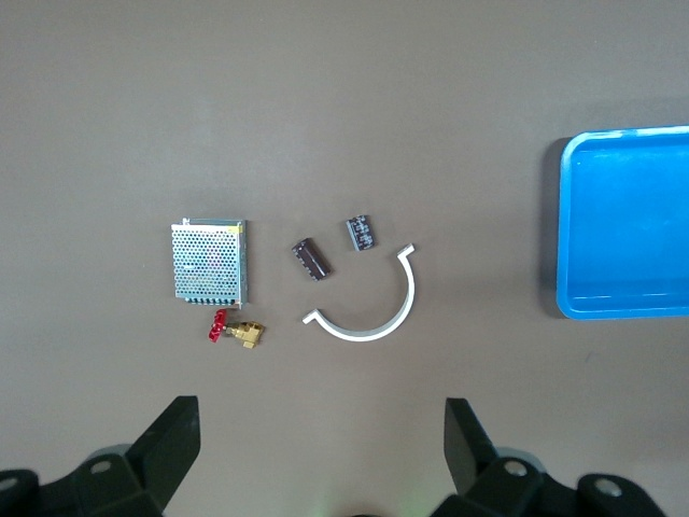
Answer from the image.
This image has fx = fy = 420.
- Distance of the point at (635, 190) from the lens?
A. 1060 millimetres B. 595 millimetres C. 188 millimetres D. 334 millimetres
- B.
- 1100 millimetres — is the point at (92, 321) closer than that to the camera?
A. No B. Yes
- B.
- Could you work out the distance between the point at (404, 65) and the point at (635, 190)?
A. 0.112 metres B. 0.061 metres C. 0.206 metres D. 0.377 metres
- D.
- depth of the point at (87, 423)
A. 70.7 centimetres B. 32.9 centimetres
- A.
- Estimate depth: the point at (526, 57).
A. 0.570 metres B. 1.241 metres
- A.
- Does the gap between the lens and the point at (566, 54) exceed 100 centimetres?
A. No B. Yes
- A.
